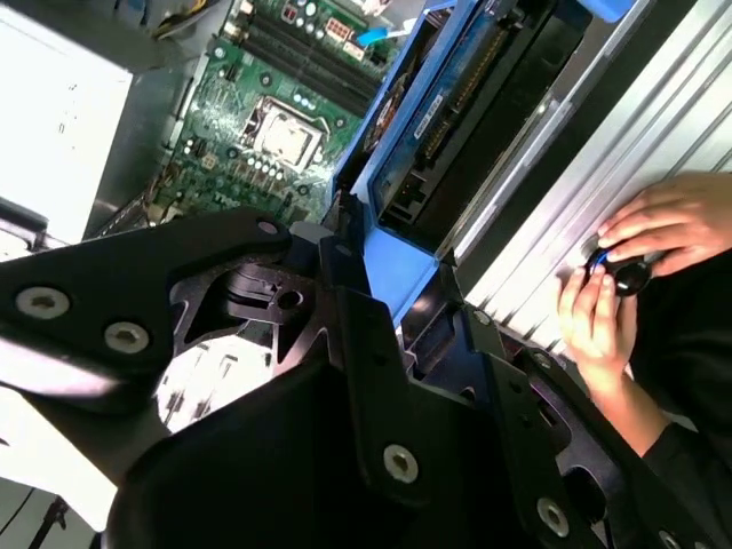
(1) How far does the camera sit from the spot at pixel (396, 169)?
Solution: Around 14.9 cm.
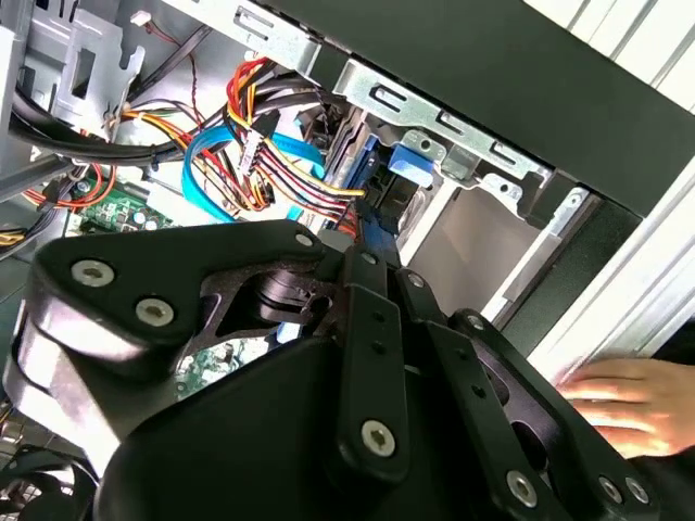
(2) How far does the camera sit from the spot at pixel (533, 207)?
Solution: Around 16.2 cm.
